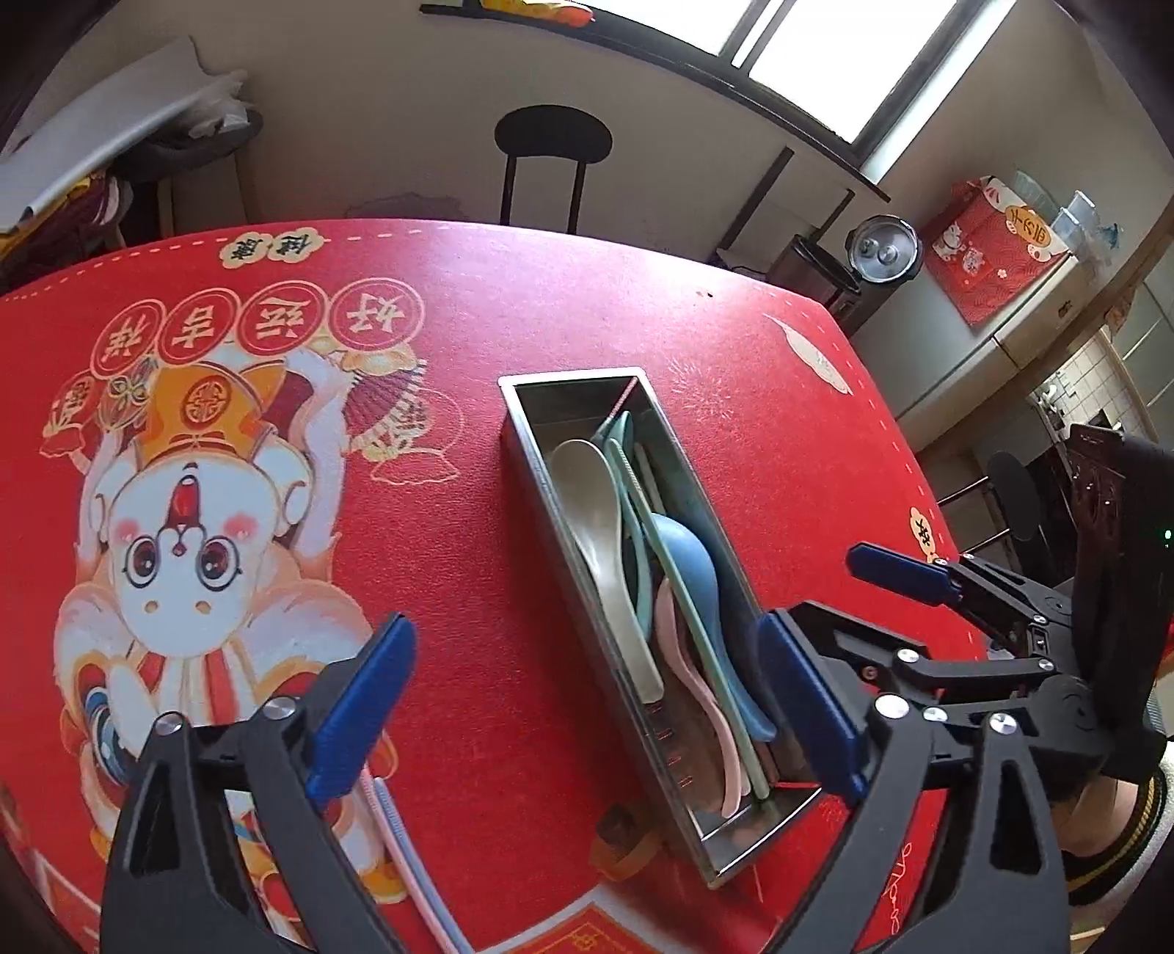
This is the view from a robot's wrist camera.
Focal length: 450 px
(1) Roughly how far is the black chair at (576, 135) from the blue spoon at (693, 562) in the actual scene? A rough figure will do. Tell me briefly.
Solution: That's roughly 84 centimetres.
